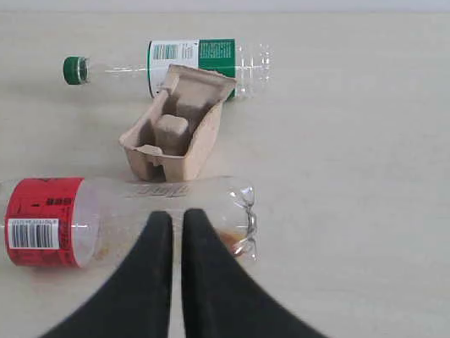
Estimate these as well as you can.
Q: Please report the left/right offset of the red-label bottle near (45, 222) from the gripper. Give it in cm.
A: left by 8.5 centimetres
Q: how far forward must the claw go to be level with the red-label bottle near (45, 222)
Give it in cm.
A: about 13.5 centimetres
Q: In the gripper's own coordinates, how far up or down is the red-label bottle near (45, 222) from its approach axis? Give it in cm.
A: down by 8.1 centimetres
